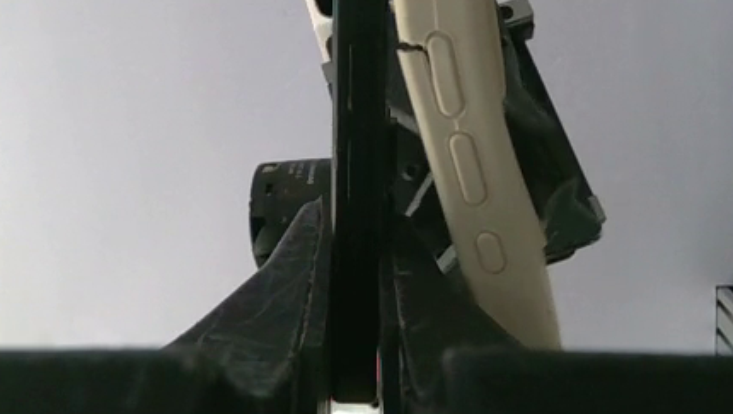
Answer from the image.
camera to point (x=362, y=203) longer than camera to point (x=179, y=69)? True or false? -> False
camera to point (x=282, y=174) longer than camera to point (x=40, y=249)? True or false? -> False
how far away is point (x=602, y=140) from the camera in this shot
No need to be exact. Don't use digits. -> Sixty-eight centimetres
